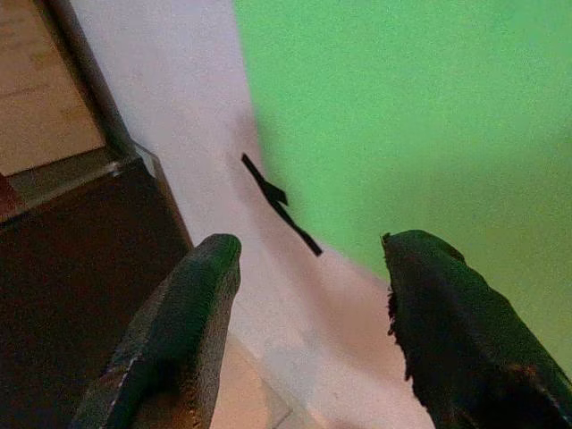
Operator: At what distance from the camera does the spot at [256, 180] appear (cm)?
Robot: About 31.0 cm
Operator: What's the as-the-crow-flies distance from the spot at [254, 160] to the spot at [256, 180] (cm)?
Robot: About 2.3 cm
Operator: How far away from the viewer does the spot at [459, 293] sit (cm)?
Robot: About 7.0 cm
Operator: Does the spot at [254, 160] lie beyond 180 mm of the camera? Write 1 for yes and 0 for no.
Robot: 1
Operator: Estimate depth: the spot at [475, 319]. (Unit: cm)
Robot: About 6.5 cm
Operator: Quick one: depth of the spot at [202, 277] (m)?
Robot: About 0.074 m
